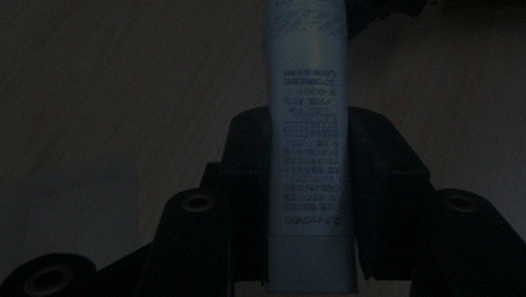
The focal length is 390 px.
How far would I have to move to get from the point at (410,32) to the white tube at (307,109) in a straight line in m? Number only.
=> 0.185
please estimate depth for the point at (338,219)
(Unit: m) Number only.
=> 0.092
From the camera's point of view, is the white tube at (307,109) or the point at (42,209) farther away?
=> point at (42,209)
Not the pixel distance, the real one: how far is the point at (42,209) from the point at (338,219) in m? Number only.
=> 0.205
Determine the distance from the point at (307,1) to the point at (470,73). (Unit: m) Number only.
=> 0.160
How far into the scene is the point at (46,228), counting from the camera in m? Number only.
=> 0.226
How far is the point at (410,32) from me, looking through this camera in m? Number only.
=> 0.249
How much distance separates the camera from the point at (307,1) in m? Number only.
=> 0.108
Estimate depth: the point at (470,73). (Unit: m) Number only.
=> 0.225
